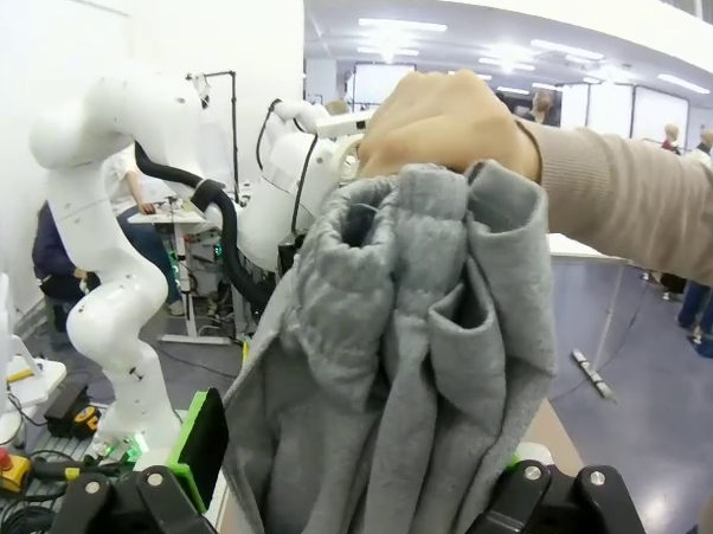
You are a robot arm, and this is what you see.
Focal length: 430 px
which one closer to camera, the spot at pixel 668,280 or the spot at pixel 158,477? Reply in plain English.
Of the spot at pixel 668,280 and the spot at pixel 158,477, nearest the camera position is the spot at pixel 158,477.
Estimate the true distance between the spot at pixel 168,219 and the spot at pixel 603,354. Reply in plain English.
Measured in 3D, the distance from the spot at pixel 168,219 to the spot at pixel 603,354 is 2.77 metres.
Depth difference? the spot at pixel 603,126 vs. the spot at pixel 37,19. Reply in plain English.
The distance from the camera to the spot at pixel 603,126 exceeds that to the spot at pixel 37,19 by 2.54 metres.
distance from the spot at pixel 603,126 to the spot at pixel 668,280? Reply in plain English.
The actual distance between the spot at pixel 603,126 and the spot at pixel 668,280 is close to 2.39 metres.
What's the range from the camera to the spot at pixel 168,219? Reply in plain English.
The spot at pixel 168,219 sits 2.20 metres from the camera.
